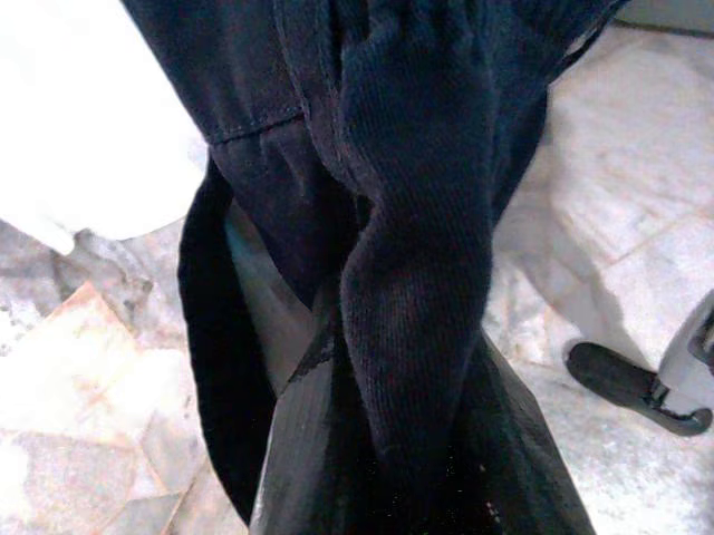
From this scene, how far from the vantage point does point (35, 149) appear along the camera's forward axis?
2.060 ft

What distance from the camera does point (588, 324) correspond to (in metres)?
0.70

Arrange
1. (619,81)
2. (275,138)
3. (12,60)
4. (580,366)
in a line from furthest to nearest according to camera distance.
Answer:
(619,81)
(580,366)
(12,60)
(275,138)

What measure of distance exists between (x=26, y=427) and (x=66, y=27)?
67.7cm

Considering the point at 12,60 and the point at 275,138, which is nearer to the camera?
the point at 275,138

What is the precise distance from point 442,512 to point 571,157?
0.88 m

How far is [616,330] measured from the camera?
0.69 m

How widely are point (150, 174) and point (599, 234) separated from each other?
0.76 metres

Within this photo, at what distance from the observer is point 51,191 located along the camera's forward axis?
0.69 metres

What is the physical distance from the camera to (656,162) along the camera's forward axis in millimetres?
792

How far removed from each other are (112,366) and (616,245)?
2.961 ft

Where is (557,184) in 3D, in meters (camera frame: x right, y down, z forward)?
(0.354, -0.148, 0.799)

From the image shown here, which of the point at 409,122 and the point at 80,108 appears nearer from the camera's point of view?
the point at 409,122

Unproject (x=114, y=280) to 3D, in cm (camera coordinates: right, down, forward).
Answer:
(-47.4, 2.5, 86.7)

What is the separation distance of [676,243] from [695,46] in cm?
44.1

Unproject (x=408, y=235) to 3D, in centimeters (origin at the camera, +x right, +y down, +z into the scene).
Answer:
(0.6, -0.4, 5.7)

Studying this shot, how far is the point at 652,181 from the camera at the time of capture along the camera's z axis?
77.9 centimetres

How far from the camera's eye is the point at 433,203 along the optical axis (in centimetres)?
5.7

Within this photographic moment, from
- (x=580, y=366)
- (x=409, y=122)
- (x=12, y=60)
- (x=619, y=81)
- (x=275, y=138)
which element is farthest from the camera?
(x=619, y=81)

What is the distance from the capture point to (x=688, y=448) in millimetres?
613

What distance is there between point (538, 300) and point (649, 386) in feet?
0.63

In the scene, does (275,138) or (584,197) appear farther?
(584,197)

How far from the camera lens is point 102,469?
74.7cm
